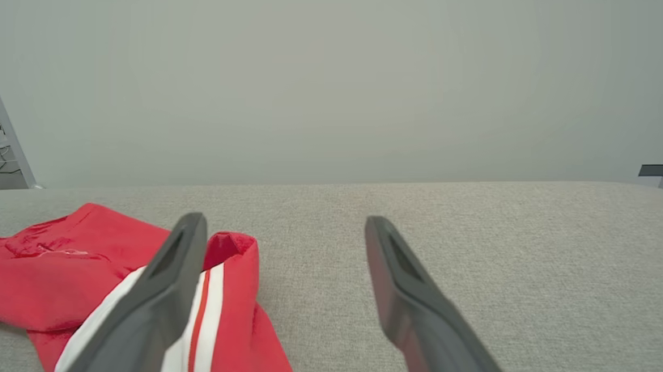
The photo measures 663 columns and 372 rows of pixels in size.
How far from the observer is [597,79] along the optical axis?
2.013 ft

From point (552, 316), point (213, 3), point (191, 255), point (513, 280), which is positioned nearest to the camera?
point (191, 255)

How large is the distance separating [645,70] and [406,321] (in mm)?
693

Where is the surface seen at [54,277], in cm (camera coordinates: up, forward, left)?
(-7.0, 27.3, 20.9)

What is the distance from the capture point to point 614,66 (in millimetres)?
603

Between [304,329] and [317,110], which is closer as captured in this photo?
[304,329]

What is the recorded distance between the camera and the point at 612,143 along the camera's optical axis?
658 millimetres

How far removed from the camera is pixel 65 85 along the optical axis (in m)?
0.680

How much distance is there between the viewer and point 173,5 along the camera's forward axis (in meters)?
0.598

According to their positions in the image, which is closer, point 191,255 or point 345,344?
point 191,255

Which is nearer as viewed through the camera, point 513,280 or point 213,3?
point 513,280

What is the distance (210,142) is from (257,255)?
48.1 cm

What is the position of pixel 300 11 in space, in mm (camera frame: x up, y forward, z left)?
(259, 592, 46)

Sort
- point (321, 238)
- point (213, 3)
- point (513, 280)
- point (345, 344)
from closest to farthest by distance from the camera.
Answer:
point (345, 344) → point (513, 280) → point (321, 238) → point (213, 3)

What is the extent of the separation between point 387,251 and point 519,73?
605mm

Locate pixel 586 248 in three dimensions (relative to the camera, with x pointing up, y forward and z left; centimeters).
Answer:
(-5.3, 36.3, -21.1)

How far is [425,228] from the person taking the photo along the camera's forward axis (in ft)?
1.269

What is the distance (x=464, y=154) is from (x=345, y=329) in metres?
0.478

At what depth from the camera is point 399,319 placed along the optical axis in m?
0.085

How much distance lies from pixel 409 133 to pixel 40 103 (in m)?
0.696

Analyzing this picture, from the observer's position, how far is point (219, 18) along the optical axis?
0.604 meters

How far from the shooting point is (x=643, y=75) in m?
0.607

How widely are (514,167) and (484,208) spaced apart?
299mm
